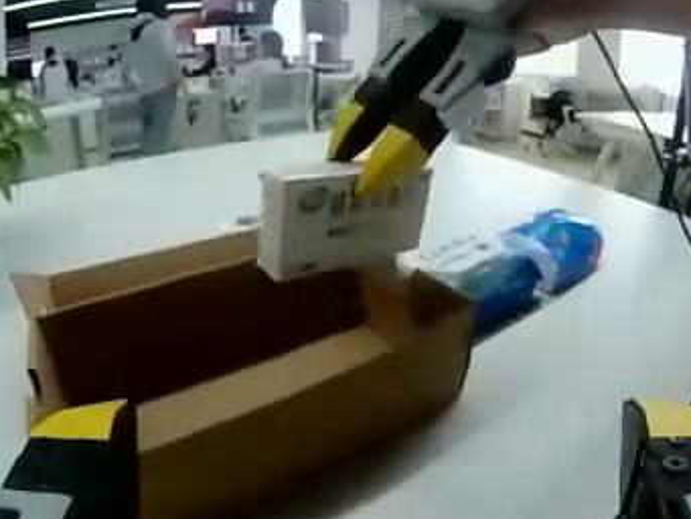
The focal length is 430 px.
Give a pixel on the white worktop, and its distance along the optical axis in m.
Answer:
[558, 422], 0.287 m

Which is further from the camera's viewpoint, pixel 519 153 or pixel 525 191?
pixel 519 153

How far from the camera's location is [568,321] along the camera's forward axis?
405mm

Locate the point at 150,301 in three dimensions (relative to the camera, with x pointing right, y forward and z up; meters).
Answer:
(-0.149, 0.305, -0.034)

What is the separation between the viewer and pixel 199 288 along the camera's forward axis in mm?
326

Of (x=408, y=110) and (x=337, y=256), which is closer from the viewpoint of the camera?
(x=408, y=110)

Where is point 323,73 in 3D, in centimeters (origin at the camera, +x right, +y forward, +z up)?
(-23.6, 393.3, 180.5)

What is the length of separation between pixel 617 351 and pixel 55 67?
5.83 meters

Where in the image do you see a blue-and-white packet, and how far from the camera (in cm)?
(527, 260), 42.1 cm

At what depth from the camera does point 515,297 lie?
41.3 centimetres

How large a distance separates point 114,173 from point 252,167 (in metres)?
0.36

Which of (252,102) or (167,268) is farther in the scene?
(252,102)

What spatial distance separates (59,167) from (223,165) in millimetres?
2505

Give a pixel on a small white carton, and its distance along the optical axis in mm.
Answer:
[341,215], 255 mm

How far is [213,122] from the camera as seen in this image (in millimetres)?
3116

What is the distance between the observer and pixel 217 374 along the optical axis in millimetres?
345

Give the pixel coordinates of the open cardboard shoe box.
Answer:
(244, 372)

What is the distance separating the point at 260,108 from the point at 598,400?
2.98 meters

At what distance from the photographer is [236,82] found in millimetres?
2866

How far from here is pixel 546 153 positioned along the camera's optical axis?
4058 mm

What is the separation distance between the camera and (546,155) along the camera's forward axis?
399.3 cm
